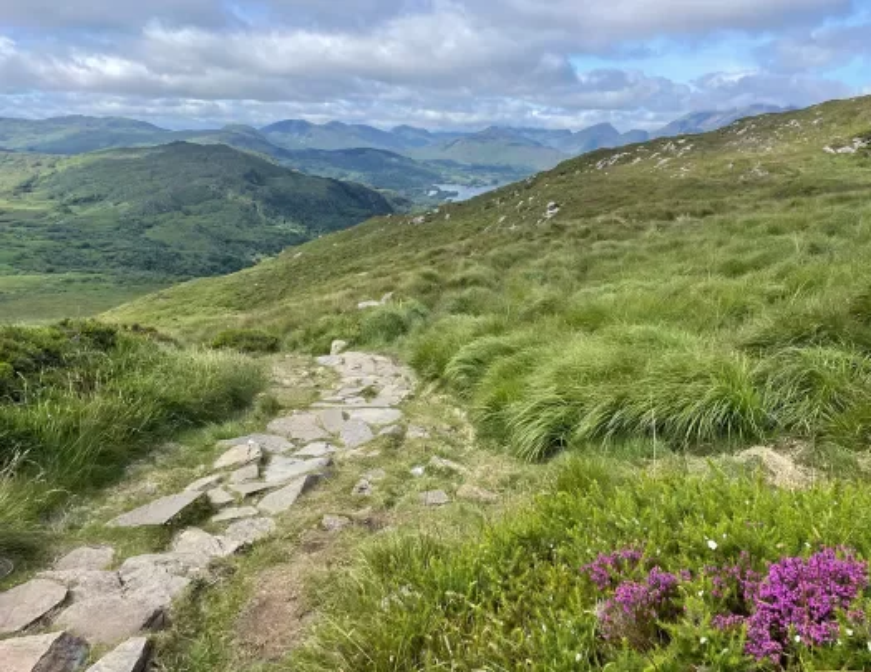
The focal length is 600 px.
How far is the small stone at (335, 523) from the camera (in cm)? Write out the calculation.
Opposite edges: (320, 522), (351, 523)
Physical span ≈ 25.5 cm
Span in the image = √((351 − 320)² + (523 − 522)²) = 31 px
Depth = focal length × physical span / span in the image = 600 × 25.5 / 31 = 493.5 cm
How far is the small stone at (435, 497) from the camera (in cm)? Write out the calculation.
Opposite edges: (421, 500), (450, 496)
Physical span ≈ 26.1 cm
Span in the image = √((450 − 421)² + (500 − 496)²) = 29 px
Depth = focal length × physical span / span in the image = 600 × 26.1 / 29 = 540.0 cm
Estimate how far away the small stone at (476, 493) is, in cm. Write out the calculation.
Opposite edges: (457, 489), (497, 499)
Physical span ≈ 36.3 cm
Span in the image = √((497 − 457)² + (499 − 489)²) = 41 px
Depth = focal length × physical span / span in the image = 600 × 36.3 / 41 = 531.2 cm
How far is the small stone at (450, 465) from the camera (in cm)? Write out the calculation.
Opposite edges: (429, 459), (467, 471)
Physical span ≈ 40.6 cm
Span in the image = √((467 − 429)² + (471 − 459)²) = 40 px
Depth = focal length × physical span / span in the image = 600 × 40.6 / 40 = 609.0 cm
